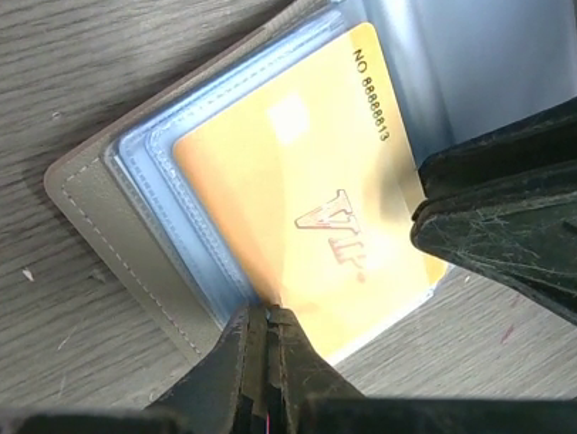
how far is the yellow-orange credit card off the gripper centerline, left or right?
0.9 centimetres to the right.
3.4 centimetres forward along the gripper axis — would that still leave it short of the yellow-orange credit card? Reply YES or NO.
NO.
